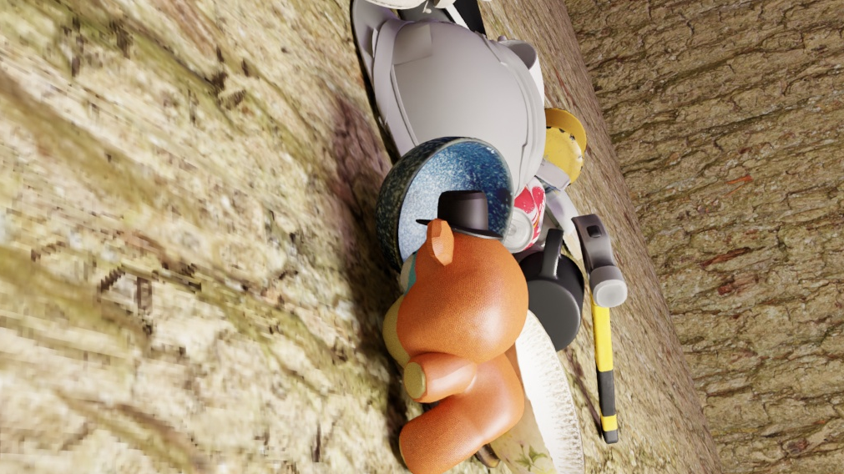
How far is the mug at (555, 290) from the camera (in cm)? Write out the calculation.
Endpoints: (549, 229), (558, 350)
True size: about 12.1 cm
Size in the image = sqrt((558 - 549)^2 + (350 - 229)^2) = 121 px
Focal length: about 770 px
Distance = focal length * true size / size in the image = 770 * 12.1 / 121 = 77.0 cm
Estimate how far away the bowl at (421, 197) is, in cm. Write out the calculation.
Endpoints: (376, 204), (512, 204)
True size: about 9.8 cm
Size in the image = 512 - 376 = 136 px
Distance = focal length * true size / size in the image = 770 * 9.8 / 136 = 55.5 cm
